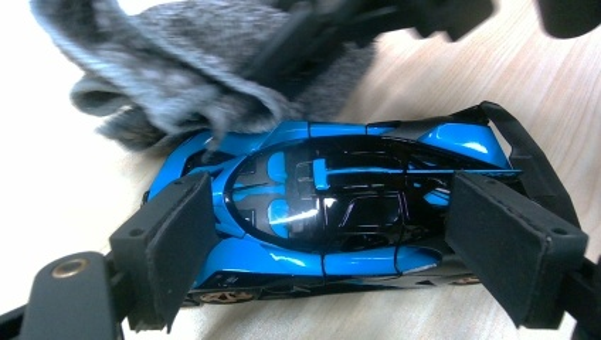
Prompt: Depth reading at the car at column 340, row 191?
A) 10.0 centimetres
B) 4.6 centimetres
Response: A

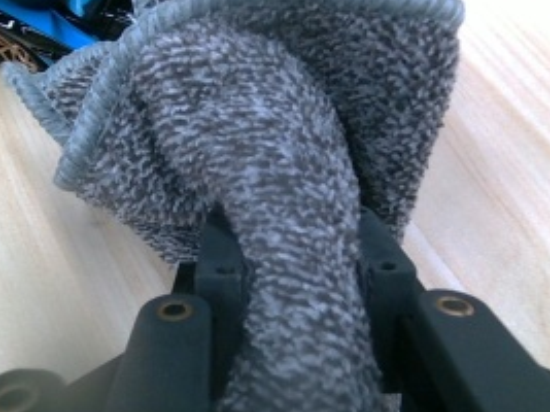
Prompt: Depth reading at pixel column 431, row 254?
A) 32.9 centimetres
B) 13.7 centimetres
C) 51.0 centimetres
D) 21.2 centimetres
Response: B

